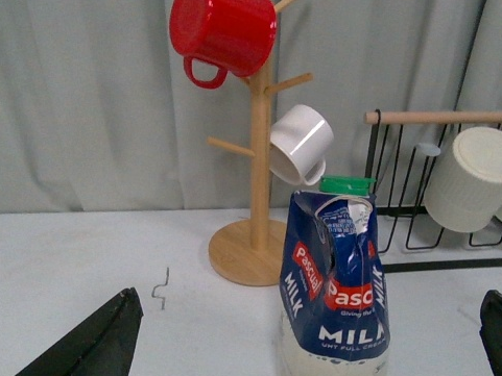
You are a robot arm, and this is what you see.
Does the end effector need a leftward or rightward shift to align with the cup near (221, 24)?
=> left
How far vertically does the cup near (221, 24) sit from the gripper's forward line, in the gripper's own frame?
=> up: 3.0 centimetres
How far ahead, along the approach direction, is the cup near (221, 24) from the gripper fingers?
=> 27.6 centimetres
